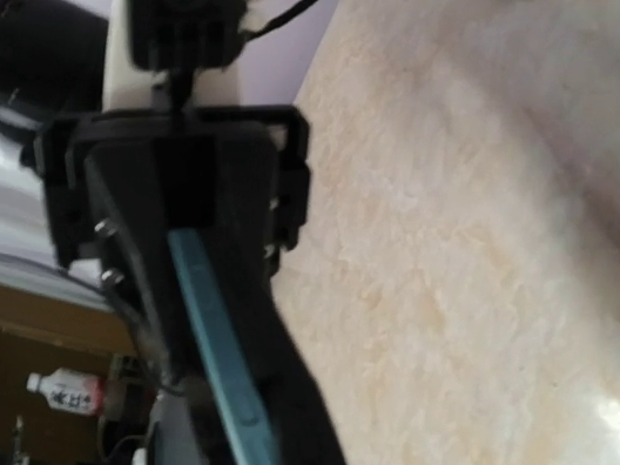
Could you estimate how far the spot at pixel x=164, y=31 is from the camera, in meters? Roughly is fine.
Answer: 0.17m
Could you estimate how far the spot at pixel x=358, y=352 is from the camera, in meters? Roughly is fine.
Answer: 0.38m
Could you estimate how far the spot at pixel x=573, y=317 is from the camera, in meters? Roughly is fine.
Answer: 0.22m
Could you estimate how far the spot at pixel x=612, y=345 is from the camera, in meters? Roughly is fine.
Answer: 0.20m
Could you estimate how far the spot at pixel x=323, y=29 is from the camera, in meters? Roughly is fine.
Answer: 0.71m
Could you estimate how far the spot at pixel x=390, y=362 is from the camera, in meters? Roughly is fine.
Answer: 0.34m
